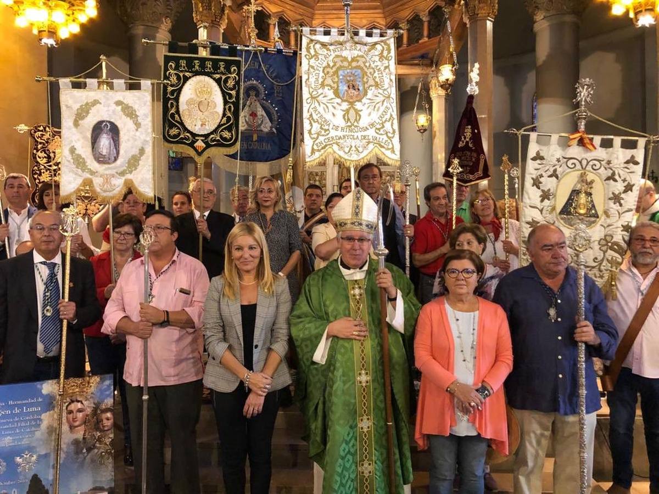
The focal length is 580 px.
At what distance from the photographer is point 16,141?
8516 mm

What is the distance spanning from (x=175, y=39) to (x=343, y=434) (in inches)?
514

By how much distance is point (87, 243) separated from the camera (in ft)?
17.9

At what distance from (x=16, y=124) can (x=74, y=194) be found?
16.3 ft

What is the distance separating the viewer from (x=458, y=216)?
18.5ft

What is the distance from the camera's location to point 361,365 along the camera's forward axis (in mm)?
3594

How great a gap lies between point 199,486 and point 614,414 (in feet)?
9.51

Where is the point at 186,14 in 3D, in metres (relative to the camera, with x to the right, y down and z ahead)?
(-3.43, -5.60, 13.89)

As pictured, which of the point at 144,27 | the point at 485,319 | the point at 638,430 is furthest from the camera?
the point at 144,27

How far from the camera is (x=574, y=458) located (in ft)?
11.7

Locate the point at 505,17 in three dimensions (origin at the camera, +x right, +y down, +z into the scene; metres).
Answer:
(4.33, -5.66, 14.20)

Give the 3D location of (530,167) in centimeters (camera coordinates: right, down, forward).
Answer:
(149, -59, 429)

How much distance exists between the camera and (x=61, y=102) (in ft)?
14.9

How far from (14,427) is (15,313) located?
2.34 ft

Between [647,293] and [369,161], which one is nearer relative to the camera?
[647,293]

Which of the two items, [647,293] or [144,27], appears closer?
[647,293]

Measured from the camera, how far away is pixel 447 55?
10016 millimetres

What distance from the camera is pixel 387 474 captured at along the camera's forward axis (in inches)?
140

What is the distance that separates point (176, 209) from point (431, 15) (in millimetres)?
8655

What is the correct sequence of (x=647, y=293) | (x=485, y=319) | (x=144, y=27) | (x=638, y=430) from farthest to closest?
1. (x=144, y=27)
2. (x=638, y=430)
3. (x=647, y=293)
4. (x=485, y=319)

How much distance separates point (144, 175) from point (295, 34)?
347 inches

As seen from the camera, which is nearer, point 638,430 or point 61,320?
point 61,320

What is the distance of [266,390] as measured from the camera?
3348 millimetres
